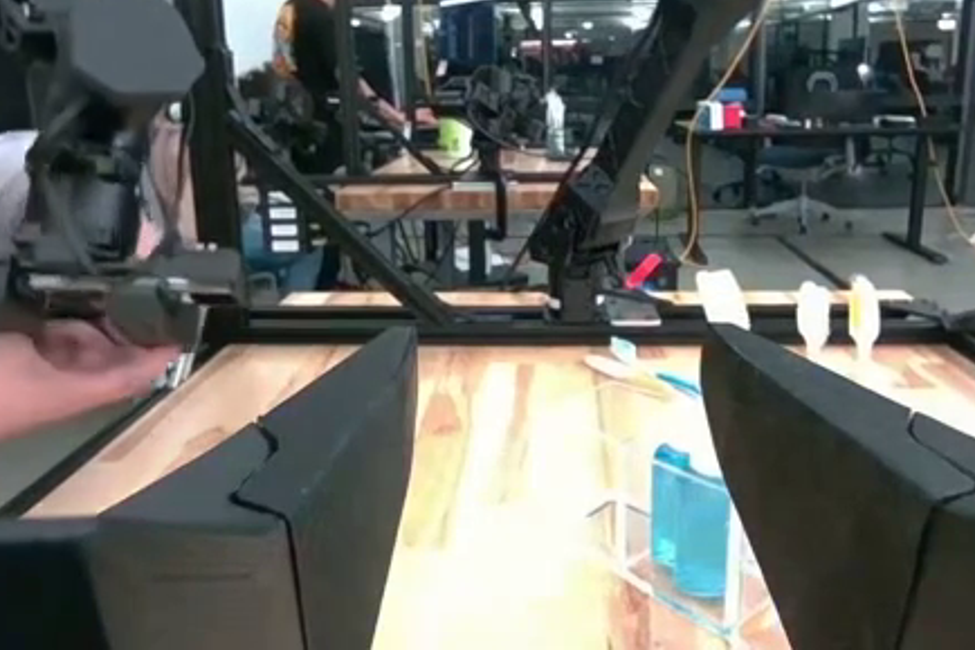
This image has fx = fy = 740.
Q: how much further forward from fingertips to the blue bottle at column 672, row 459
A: 22.4 cm in the pointing direction.
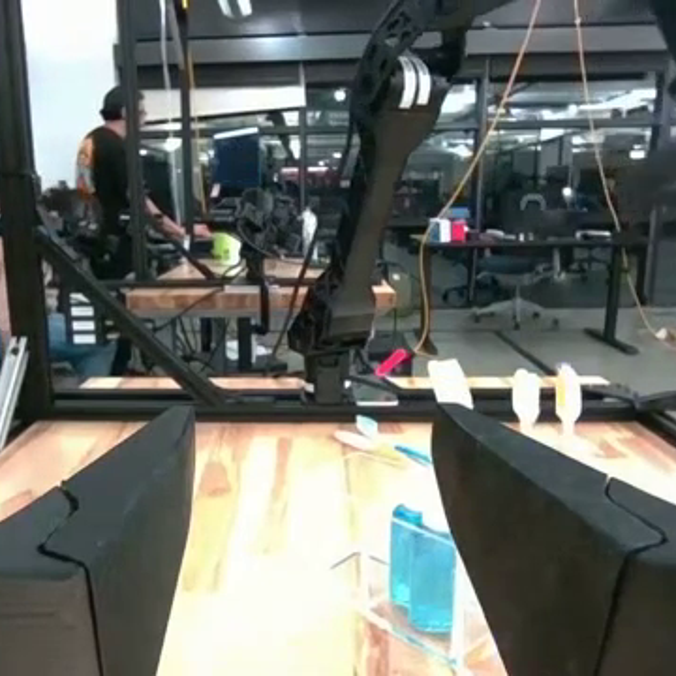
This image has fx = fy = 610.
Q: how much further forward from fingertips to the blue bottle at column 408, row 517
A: 22.6 cm in the pointing direction.
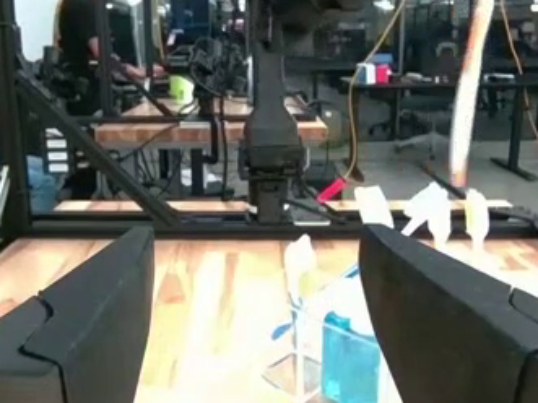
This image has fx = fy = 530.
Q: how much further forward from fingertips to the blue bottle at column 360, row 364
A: 20.3 cm in the pointing direction.
